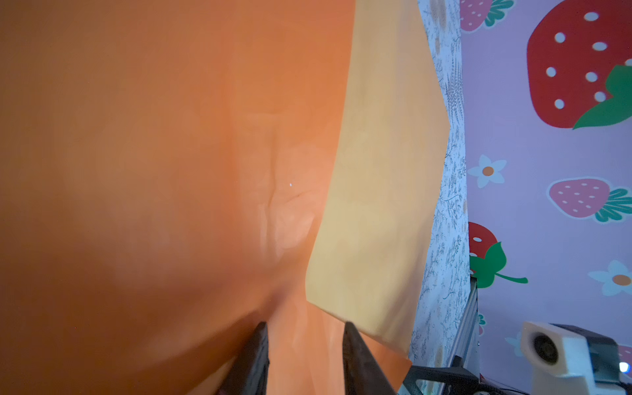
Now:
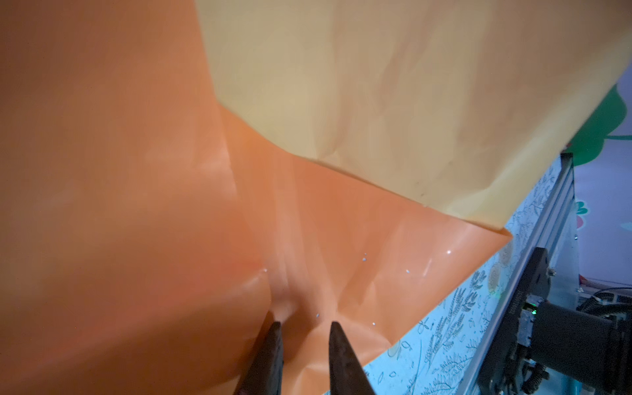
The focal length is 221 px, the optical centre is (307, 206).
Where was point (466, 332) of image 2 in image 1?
out of view
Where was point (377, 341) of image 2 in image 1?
out of view
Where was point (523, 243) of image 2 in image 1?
[448, 352]
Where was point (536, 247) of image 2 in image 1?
[455, 355]
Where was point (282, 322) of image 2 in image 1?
moved
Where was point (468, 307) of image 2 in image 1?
out of view
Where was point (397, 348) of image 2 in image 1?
out of view
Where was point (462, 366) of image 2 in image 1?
out of view
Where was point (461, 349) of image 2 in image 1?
out of view
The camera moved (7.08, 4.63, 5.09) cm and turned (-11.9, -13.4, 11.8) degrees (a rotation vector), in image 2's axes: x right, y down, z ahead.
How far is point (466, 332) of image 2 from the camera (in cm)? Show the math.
Match in image 1: out of view, so can't triangulate
Depth ≈ 20.4 cm
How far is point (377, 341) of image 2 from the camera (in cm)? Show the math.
Match in image 1: out of view, so can't triangulate
Depth ≈ 13.0 cm
